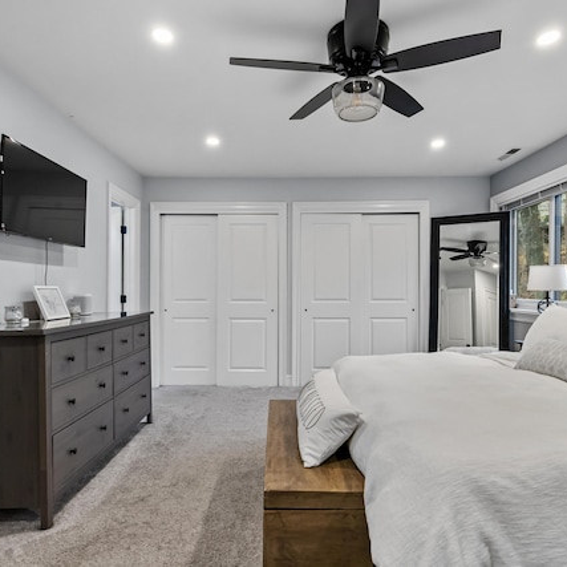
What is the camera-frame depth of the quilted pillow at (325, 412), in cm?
157.7
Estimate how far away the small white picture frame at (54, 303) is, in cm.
252.9
